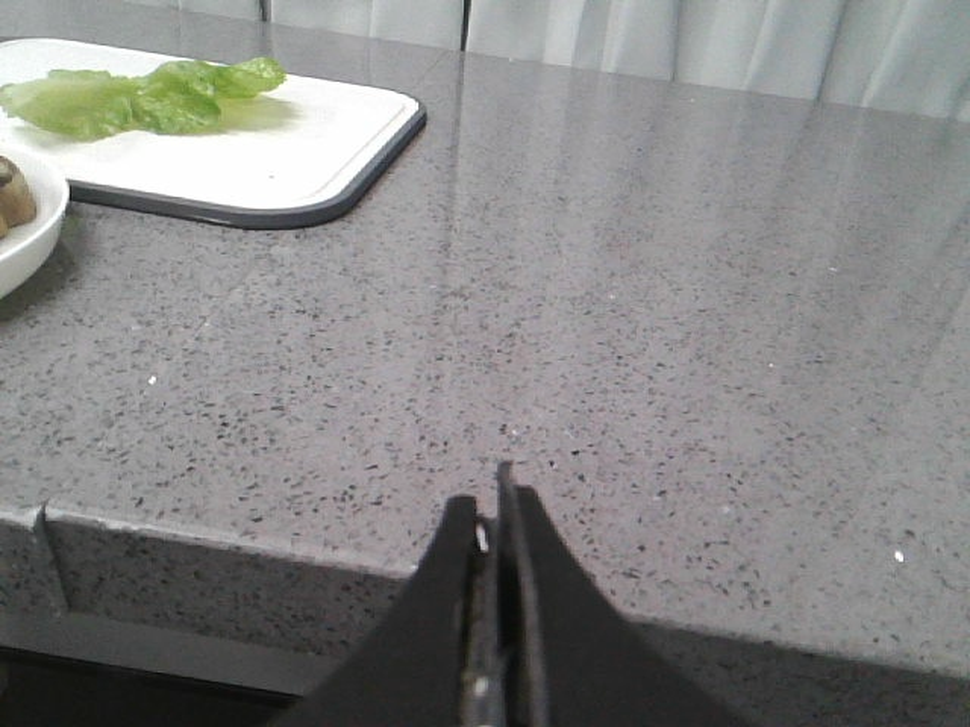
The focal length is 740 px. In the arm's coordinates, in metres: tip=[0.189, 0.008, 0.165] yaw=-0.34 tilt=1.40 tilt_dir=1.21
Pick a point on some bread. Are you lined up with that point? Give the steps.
Bread: at (21, 197)
Spot straight below the gripper: below the picture
Gap right in the picture ≈ -0.187 m
Gap up in the picture ≈ 0.210 m
Picture right, in the arm's axes = (cos(yaw), sin(yaw)) = (cos(-0.34), sin(-0.34)) = (0.943, -0.333)
Picture up, in the arm's axes = (-sin(yaw), cos(yaw)) = (0.333, 0.943)
Move = gap right · picture right + gap up · picture up = -0.187 · (0.943, -0.333) + 0.210 · (0.333, 0.943) = (-0.106, 0.260) m
Target = tip + move = (0.189, 0.008) + (-0.106, 0.260) = (0.083, 0.268) m
Distance to move = √((-0.106)² + 0.260²) = 0.281 m
Lined up (within 0.02 m)? 0.281 ≥ 0.02, so no
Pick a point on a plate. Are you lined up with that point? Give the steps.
Plate: at (28, 243)
Spot straight below the gripper: below the picture
Gap right in the picture ≈ -0.157 m
Gap up in the picture ≈ 0.158 m
Picture right, in the arm's axes = (cos(yaw), sin(yaw)) = (cos(-0.34), sin(-0.34)) = (0.943, -0.333)
Picture up, in the arm's axes = (-sin(yaw), cos(yaw)) = (0.333, 0.943)
Move = gap right · picture right + gap up · picture up = -0.157 · (0.943, -0.333) + 0.158 · (0.333, 0.943) = (-0.095, 0.201) m
Target = tip + move = (0.189, 0.008) + (-0.095, 0.201) = (0.094, 0.209) m
Distance to move = √((-0.095)² + 0.201²) = 0.222 m
Lined up (within 0.02 m)? 0.222 ≥ 0.02, so no
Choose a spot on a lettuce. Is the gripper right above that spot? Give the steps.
Lettuce: at (79, 105)
Spot straight below the gripper: below the picture
Gap right in the picture ≈ -0.209 m
Gap up in the picture ≈ 0.314 m
Picture right, in the arm's axes = (cos(yaw), sin(yaw)) = (cos(-0.34), sin(-0.34)) = (0.943, -0.333)
Picture up, in the arm's axes = (-sin(yaw), cos(yaw)) = (0.333, 0.943)
Move = gap right · picture right + gap up · picture up = -0.209 · (0.943, -0.333) + 0.314 · (0.333, 0.943) = (-0.093, 0.366) m
Target = tip + move = (0.189, 0.008) + (-0.093, 0.366) = (0.096, 0.374) m
Distance to move = √((-0.093)² + 0.366²) = 0.378 m
Lined up (within 0.02 m)? 0.378 ≥ 0.02, so no
